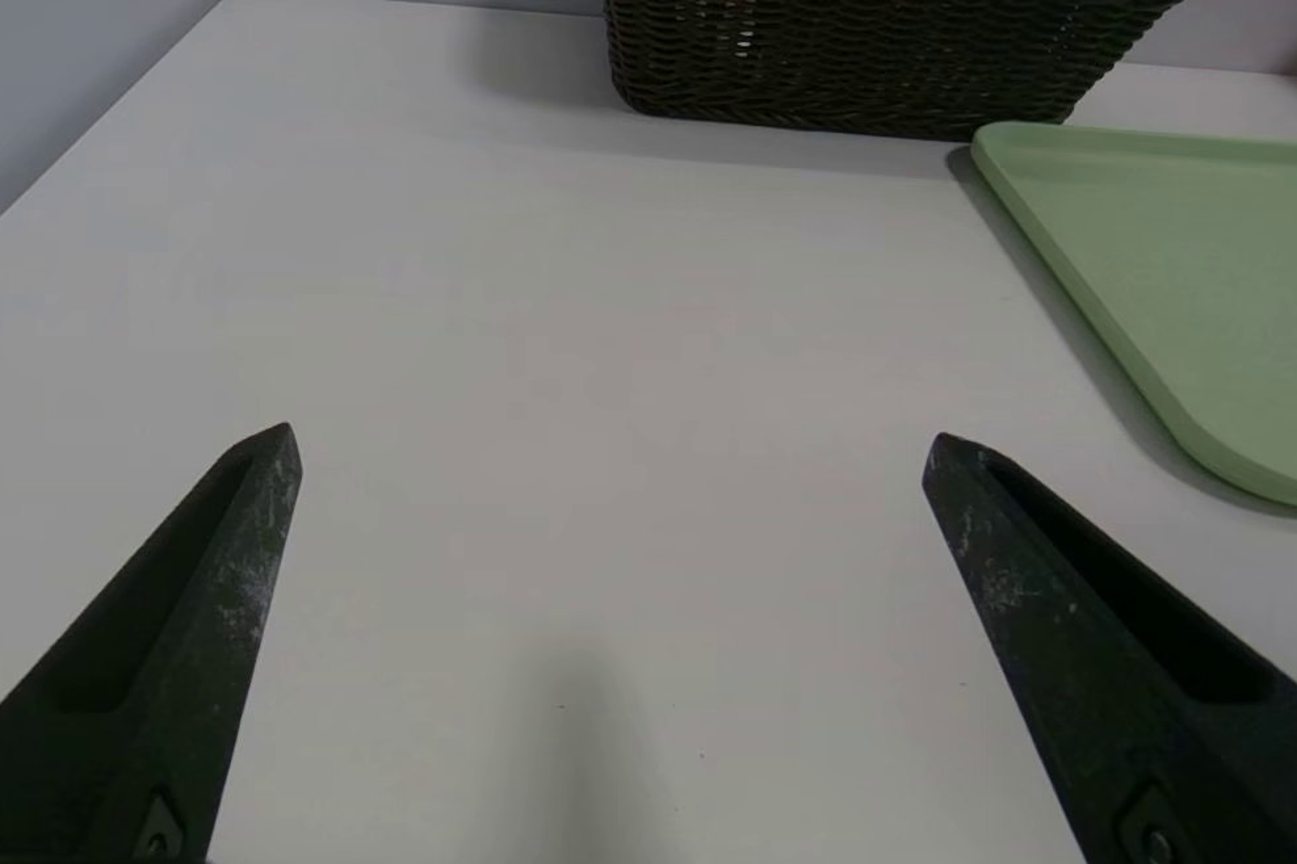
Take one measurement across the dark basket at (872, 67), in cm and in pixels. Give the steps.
Real size ≈ 23.7 cm
Edge pixels: (612, 70), (1107, 70)
Apparent size = 1107 − 612 = 495 px
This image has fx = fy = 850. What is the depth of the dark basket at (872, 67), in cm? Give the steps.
Depth = focal length × real size / apparent size = 850 × 23.7 / 495 = 40.7 cm
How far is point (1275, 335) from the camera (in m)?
0.324
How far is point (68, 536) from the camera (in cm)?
22.2
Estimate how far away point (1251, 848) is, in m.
0.067
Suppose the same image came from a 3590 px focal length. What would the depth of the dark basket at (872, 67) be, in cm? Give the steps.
Depth = focal length × real size / apparent size = 3590 × 23.7 / 495 = 171.9 cm
